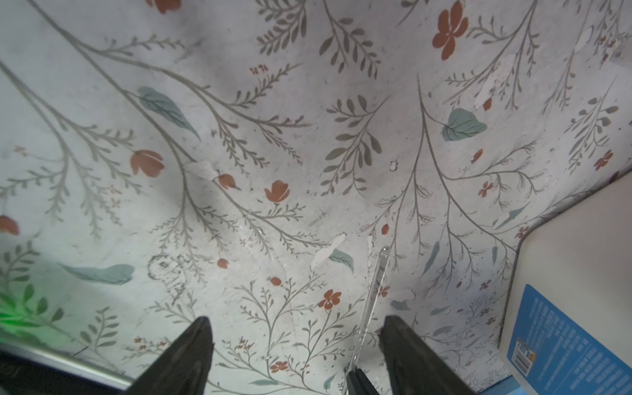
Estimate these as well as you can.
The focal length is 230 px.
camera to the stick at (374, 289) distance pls 18.8cm
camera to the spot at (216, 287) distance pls 13.2cm
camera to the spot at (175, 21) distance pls 7.4cm
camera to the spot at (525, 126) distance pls 15.7cm
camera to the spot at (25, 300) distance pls 9.8cm
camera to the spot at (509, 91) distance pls 13.9cm
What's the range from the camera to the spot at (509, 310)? 28.7cm
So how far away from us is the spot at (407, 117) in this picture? 12.3cm
